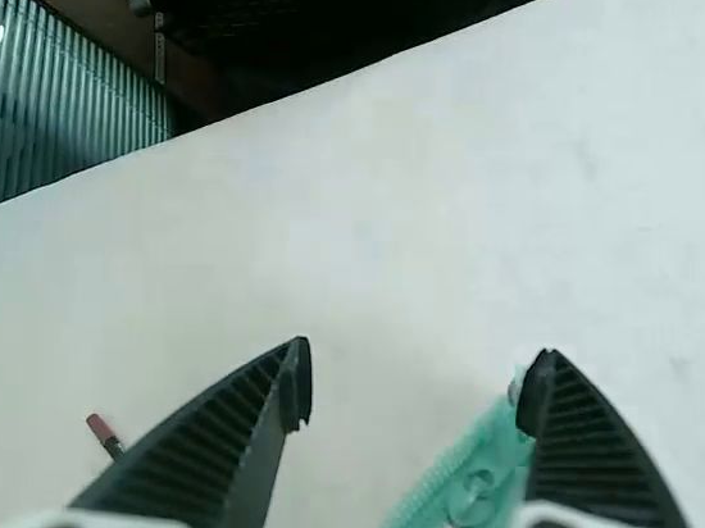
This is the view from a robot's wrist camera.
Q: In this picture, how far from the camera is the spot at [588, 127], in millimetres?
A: 332
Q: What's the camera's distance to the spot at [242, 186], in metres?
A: 0.402
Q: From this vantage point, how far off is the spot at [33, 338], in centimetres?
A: 43.0
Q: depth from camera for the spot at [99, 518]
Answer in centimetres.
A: 7.5
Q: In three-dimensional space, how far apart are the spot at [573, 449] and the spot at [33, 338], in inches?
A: 17.1
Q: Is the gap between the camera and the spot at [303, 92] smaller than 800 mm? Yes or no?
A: Yes.
